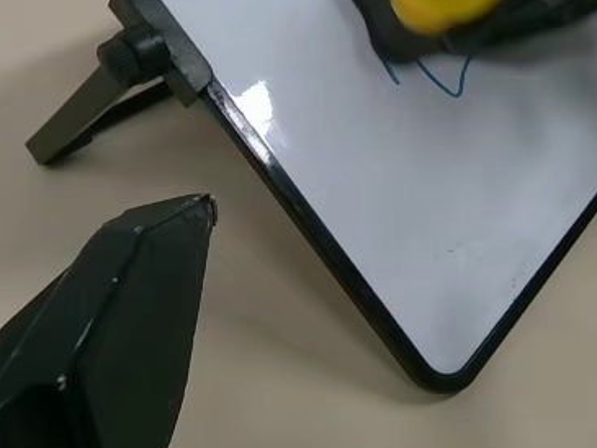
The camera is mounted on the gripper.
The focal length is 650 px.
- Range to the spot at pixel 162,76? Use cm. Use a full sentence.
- From the lens, the spot at pixel 162,76 is about 16.0 cm away.
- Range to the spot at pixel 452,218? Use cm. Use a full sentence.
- From the lens, the spot at pixel 452,218 is about 19.6 cm away.
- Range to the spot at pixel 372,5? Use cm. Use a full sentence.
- From the lens, the spot at pixel 372,5 is about 19.4 cm away.
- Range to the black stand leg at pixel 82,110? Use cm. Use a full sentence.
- From the lens, the black stand leg at pixel 82,110 is about 20.2 cm away.
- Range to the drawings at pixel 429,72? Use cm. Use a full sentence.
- From the lens, the drawings at pixel 429,72 is about 20.6 cm away.
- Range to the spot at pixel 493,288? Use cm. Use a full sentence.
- From the lens, the spot at pixel 493,288 is about 19.7 cm away.
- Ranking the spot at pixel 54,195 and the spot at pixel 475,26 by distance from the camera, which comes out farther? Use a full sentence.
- Seen from the camera, of the spot at pixel 54,195 and the spot at pixel 475,26 the further one is the spot at pixel 54,195.
